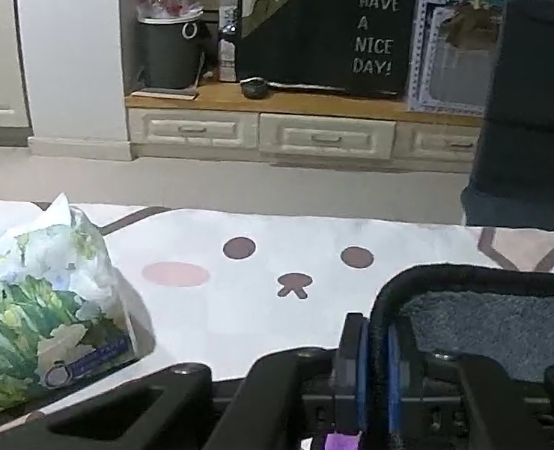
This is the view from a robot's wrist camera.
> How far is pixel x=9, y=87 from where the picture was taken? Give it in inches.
79.7 in
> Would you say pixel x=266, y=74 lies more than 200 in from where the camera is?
No
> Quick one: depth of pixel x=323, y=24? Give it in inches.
72.5 in
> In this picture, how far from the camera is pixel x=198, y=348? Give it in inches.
13.3 in
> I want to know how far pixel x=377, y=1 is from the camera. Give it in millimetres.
1763 mm
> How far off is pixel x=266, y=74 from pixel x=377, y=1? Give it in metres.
0.477 m
